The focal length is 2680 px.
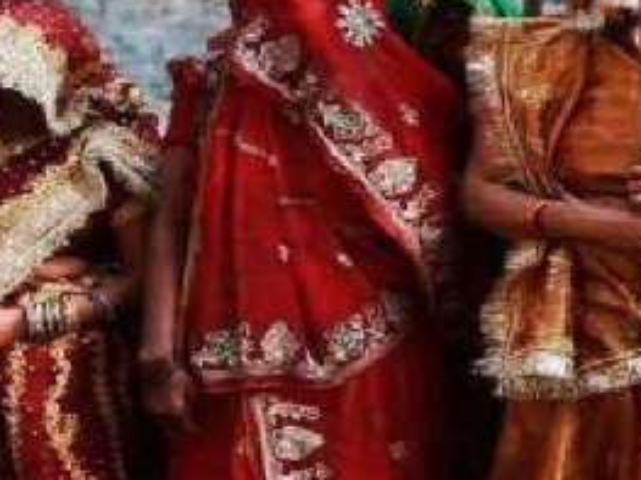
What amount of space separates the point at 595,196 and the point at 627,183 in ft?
0.29

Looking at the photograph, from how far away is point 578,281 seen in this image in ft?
16.2

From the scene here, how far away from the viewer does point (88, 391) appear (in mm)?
5342

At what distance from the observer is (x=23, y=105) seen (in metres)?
5.40

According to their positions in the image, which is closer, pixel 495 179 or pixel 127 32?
pixel 495 179

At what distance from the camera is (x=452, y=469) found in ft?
17.4

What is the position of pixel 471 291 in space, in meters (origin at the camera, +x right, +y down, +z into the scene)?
(0.29, 0.10, 5.20)

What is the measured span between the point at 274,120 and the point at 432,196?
1.12 feet

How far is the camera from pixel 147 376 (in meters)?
5.24

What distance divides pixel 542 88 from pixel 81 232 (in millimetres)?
1014

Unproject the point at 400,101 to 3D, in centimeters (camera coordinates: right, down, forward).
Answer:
(15, -26, 513)

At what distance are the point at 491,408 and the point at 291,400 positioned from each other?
481 millimetres

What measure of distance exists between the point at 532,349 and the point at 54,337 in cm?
100

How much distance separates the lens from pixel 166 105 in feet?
22.5

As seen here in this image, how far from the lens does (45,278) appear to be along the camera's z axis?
535cm

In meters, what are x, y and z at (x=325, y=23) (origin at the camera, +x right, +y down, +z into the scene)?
(0.01, -0.41, 5.10)

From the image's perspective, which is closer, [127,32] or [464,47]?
[464,47]

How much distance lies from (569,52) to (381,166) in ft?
1.37

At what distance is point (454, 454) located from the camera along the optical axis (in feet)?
17.5

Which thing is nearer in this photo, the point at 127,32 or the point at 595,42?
the point at 595,42

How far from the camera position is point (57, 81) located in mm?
5361
